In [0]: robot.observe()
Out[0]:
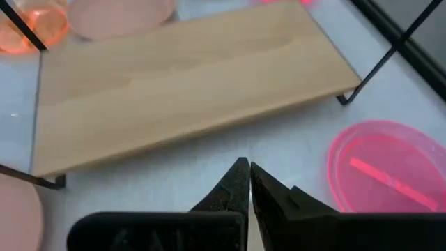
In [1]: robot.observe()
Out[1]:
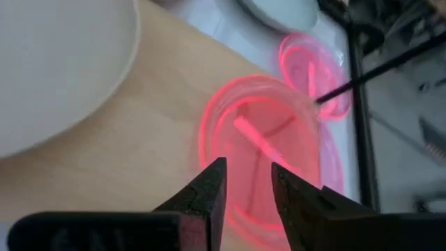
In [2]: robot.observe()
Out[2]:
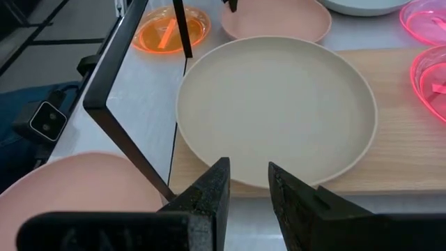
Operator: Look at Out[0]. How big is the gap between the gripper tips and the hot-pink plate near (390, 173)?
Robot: 253 millimeters.
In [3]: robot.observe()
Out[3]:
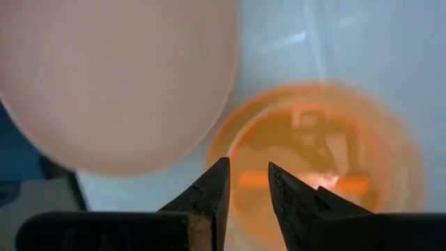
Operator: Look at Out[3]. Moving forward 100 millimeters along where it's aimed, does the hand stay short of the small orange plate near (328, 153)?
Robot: Nope.
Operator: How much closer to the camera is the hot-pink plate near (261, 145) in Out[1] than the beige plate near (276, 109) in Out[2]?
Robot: 52 millimeters.
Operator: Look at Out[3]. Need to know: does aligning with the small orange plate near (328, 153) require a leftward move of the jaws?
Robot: Nope.
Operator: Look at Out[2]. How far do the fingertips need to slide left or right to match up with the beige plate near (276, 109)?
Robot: 50 millimeters to the right.
